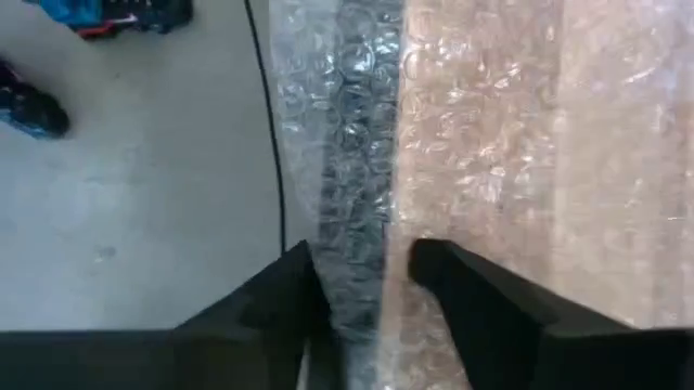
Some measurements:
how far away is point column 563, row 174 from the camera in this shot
101 mm.

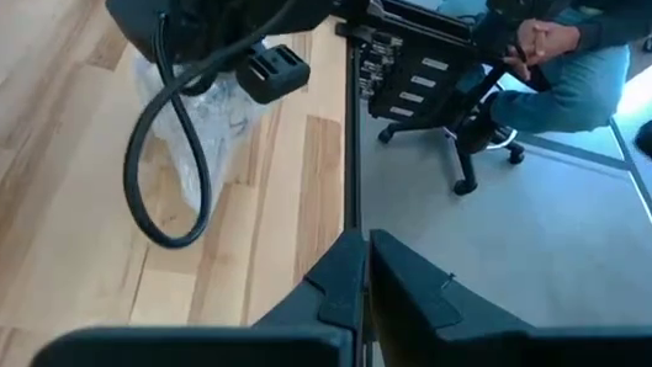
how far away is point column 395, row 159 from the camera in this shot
1575 mm.

